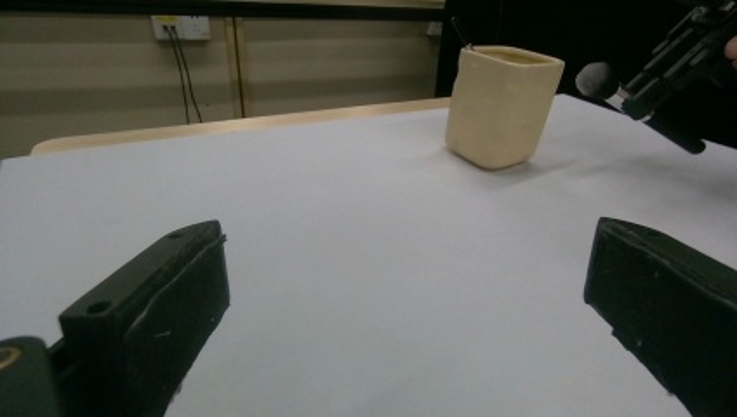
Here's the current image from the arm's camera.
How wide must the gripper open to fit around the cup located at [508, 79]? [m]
Just about 0.098 m.

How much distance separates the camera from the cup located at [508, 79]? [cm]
33.9 cm or so.

